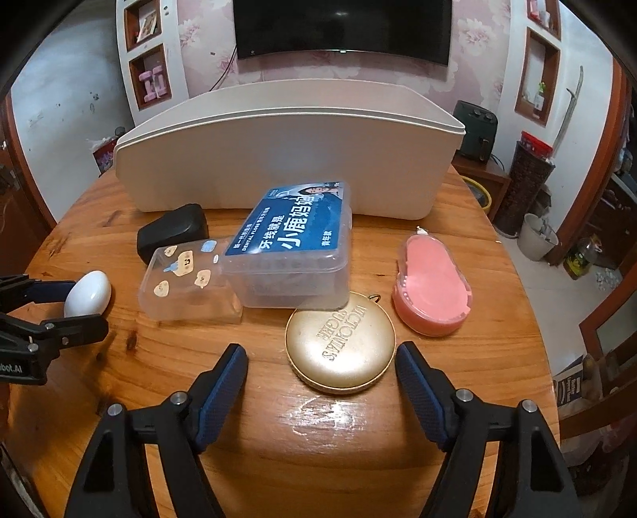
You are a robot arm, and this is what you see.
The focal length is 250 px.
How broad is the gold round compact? roughly 5.0 cm
